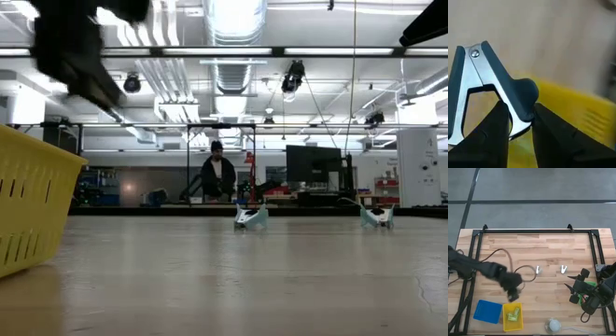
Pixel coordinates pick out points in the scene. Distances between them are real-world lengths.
The distance of pixel column 475, row 60 from pixel column 545, row 143 is about 6.3 cm.
From the viewpoint of this photo, pixel column 475, row 60 is 11.8 cm away.
Weighing pixel column 549, row 23 against pixel column 464, row 71 for camera distance, the nearer is pixel column 464, row 71.
In the real scene, pixel column 549, row 23 and pixel column 550, row 48 are separated by 3.2 cm, point to point.
